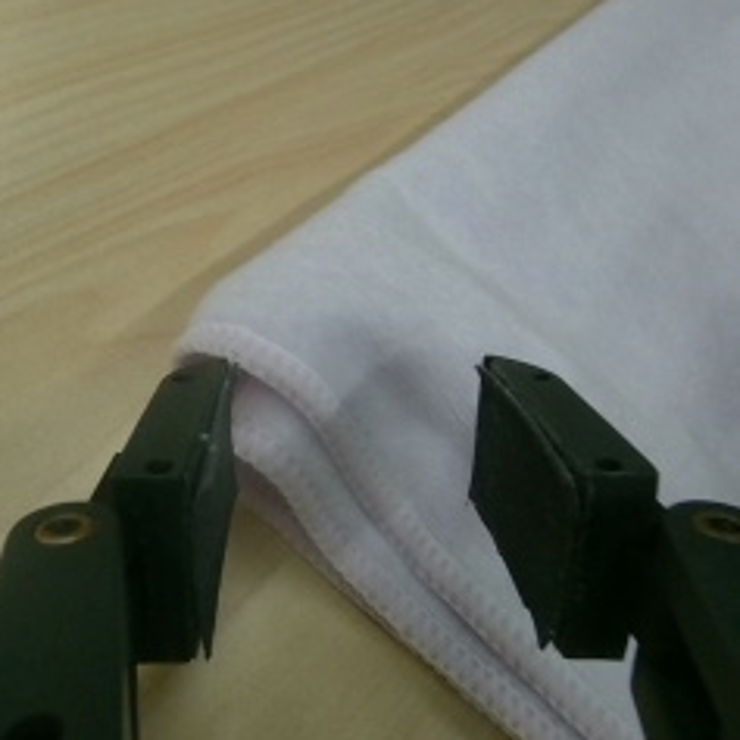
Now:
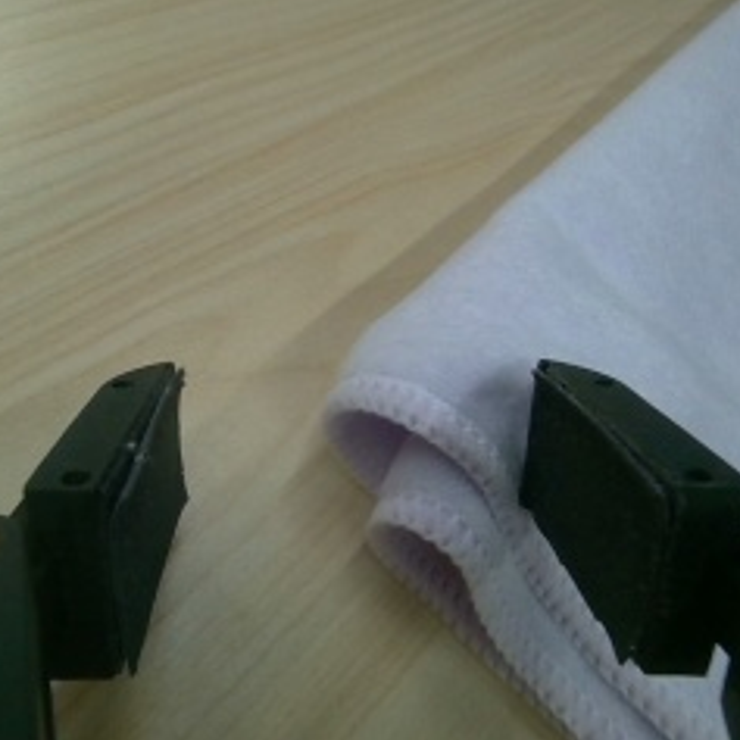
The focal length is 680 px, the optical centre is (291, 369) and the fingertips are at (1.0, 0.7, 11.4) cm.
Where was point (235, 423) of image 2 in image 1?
[102, 383]
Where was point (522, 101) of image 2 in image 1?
[399, 93]
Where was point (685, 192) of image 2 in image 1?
[530, 168]
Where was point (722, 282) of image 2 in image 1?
[559, 247]
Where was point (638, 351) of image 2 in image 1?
[463, 296]
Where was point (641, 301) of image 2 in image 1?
[476, 261]
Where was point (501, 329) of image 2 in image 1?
[329, 275]
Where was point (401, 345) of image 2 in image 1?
[240, 293]
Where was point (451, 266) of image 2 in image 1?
[297, 229]
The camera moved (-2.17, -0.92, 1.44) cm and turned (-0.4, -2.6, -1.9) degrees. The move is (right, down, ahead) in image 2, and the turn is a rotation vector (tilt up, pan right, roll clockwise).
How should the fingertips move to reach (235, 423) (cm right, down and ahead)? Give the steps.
In image 1: (102, 383)
Lens distortion: small
Corrected for the turn = (102, 383) rotated by (0.4, 2.6, 1.9) degrees = (135, 372)
Shift in x = 135 - 235 = -100 px
Pixels from centre = 135 - 291 = -156 px
Depth = (focal length * move right - pixels from centre * move ahead) / shift = (680 * (-2.17) - (-156) * 1.44) / (-100) = (-1475.6 - (-224.64)) / (-100) = -1250.96 / (-100) = 12.5 cm
Right of the camera = (x - centre x) * depth / focal length = (235 - 291) * 12.5 / 680 = -1.0 cm
Down from the camera = (y - centre y) * depth / focal length = (423 - 369) * 12.5 / 680 = 1.0 cm
Offset = (right, down, depth) - fingertips = (-1.0, 1.0, 12.5) - (1.0, 0.7, 11.4) = (-2.0, 0.3, 1.1) cm
Would the fingertips close on that exact spot? maybe
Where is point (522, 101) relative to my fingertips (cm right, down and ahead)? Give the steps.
In image 1: (399, 93)
Lens distortion: small
Corrected for the turn = (399, 93) rotated by (0.4, 2.6, 1.9) degrees = (441, 89)
Shift in x = 441 - 522 = -81 px
Pixels from centre = 441 - 291 = 150 px
Depth = (focal length * move right - pixels from centre * move ahead) / shift = (680 * (-2.17) - 150 * 1.44) / (-81) = (-1475.6 - 216) / (-81) = -1691.6 / (-81) = 20.9 cm
Right of the camera = (x - centre x) * depth / focal length = (522 - 291) * 20.9 / 680 = 7.1 cm
Down from the camera = (y - centre y) * depth / focal length = (101 - 369) * 20.9 / 680 = -8.2 cm
Offset = (right, down, depth) - fingertips = (7.1, -8.2, 20.9) - (1.0, 0.7, 11.4) = (6.1, -8.9, 9.5) cm
Would the fingertips close on that exact spot? no
